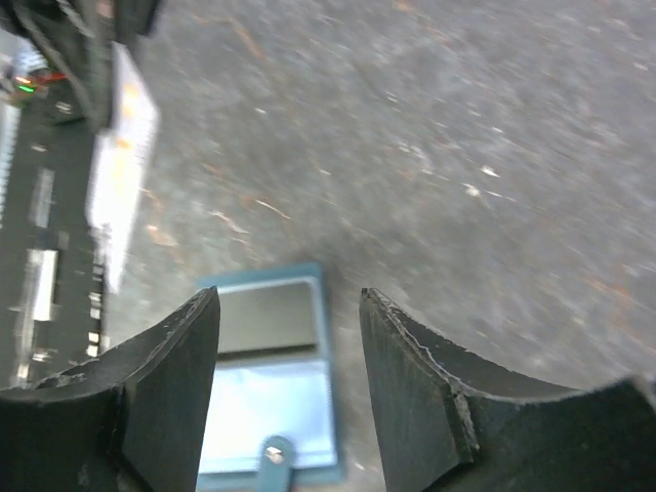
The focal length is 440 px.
Looking at this photo, what's the depth of the held card near column 123, row 174? -> approximately 15.7 cm
Pick the nearer of the holder near column 272, row 369 and the spot at pixel column 591, row 88. -> the holder near column 272, row 369
Distance from the held card near column 123, row 174 to the holder near column 272, row 369? -> approximately 21.1 cm
